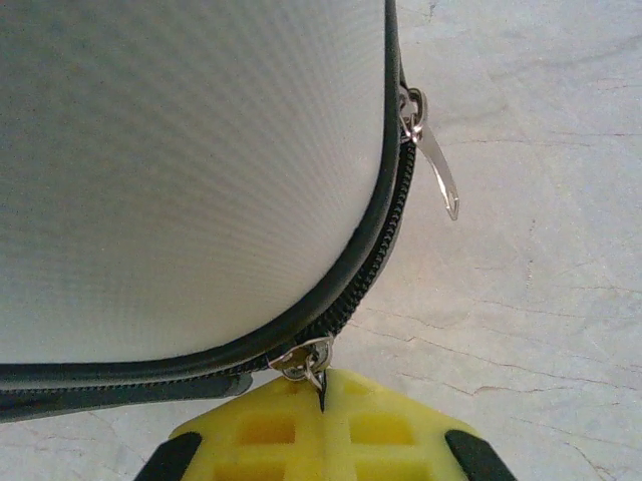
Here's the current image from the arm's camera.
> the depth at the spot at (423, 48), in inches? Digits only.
9.4
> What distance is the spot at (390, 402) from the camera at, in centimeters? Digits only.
7.3
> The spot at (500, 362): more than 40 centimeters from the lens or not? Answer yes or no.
no
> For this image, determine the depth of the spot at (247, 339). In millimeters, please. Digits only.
82
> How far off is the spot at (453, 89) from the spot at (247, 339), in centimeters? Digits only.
20.3
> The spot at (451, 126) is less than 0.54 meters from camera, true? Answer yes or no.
yes
